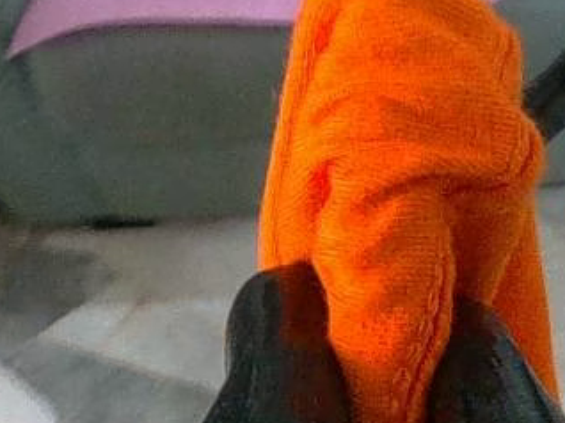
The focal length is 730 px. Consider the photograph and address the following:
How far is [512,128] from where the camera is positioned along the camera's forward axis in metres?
0.08

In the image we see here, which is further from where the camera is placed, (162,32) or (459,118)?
(162,32)

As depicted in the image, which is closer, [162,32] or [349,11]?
[349,11]

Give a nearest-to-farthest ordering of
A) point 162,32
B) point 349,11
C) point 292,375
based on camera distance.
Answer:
point 292,375, point 349,11, point 162,32

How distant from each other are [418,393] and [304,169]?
0.093ft

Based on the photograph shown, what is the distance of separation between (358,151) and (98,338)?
1055 millimetres

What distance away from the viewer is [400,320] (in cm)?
6.9

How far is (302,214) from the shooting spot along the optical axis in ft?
0.27

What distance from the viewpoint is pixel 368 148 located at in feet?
0.25

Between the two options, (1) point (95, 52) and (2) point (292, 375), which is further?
(1) point (95, 52)

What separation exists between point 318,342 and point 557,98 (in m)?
0.23

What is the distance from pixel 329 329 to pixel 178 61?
34.74 inches

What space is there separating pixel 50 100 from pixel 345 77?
950 millimetres

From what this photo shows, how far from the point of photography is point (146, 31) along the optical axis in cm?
88.8

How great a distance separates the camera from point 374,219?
2.88 inches

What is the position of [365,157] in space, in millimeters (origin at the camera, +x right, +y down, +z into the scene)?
(9, -6, 76)

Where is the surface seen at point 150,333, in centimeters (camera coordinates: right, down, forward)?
(-19.9, 18.4, 107.3)

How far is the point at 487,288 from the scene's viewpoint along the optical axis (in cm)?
8.2

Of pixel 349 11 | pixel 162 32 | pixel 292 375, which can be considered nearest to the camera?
pixel 292 375

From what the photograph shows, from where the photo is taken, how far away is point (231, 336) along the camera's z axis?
7.8 centimetres

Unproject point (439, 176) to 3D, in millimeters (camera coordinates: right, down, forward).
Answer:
(17, -4, 76)

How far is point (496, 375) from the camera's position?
2.56 inches
